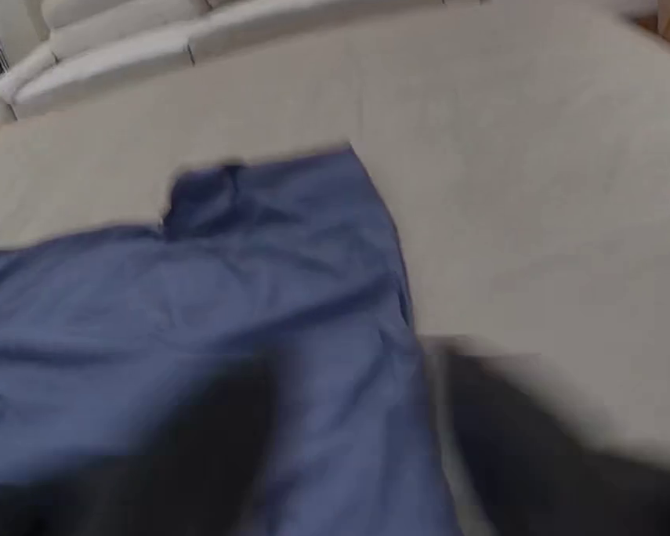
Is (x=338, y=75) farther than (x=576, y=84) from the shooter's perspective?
Yes

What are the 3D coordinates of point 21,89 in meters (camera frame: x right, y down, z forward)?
(-1.761, -0.866, 1.941)

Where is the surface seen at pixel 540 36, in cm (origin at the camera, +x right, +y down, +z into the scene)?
(34.3, -36.6, 61.1)

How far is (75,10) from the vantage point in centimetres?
207.6

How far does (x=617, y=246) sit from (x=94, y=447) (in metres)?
0.434

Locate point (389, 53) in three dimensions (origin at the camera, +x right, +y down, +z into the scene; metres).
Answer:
(0.094, -0.362, 0.694)

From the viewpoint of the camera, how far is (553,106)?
46.3cm

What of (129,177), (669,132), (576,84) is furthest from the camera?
(129,177)

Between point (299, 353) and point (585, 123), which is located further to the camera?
point (585, 123)

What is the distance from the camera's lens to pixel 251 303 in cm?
36.5

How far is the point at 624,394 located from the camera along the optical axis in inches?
9.47

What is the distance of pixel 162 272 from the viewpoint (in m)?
0.416

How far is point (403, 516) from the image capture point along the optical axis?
232mm

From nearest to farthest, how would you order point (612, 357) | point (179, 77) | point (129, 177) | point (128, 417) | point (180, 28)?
point (612, 357) → point (128, 417) → point (129, 177) → point (179, 77) → point (180, 28)

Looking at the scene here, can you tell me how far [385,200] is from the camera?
0.426 metres

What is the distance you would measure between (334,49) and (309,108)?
252 mm

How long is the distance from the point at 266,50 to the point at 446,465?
0.881m

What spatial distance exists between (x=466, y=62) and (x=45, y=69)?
259.8 centimetres

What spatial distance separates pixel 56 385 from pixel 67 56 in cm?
265.9

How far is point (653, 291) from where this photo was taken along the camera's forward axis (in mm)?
277

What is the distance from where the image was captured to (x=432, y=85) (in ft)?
1.872

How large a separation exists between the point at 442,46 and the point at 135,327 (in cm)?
63.2

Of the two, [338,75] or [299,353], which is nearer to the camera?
[299,353]
